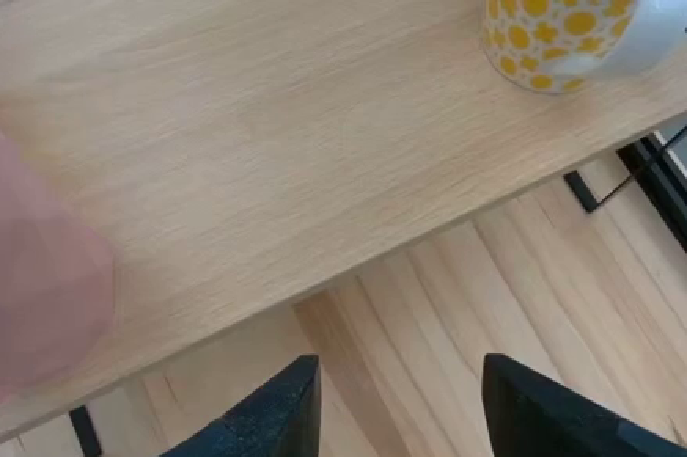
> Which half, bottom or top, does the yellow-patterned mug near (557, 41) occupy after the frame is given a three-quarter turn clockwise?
Top
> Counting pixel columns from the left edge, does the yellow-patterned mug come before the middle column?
No
